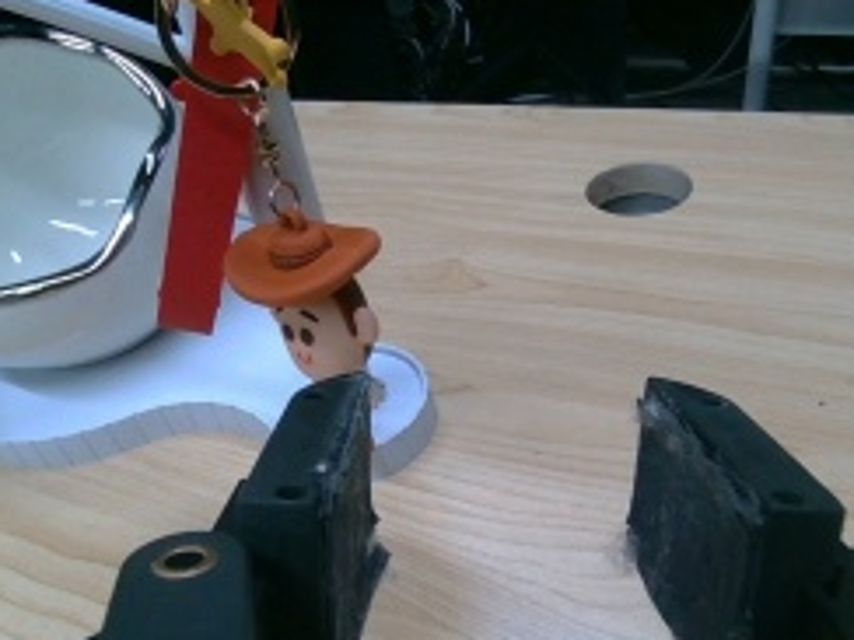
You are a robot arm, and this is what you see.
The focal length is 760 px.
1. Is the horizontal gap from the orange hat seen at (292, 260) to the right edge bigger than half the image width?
Yes.
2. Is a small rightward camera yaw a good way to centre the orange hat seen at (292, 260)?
No.
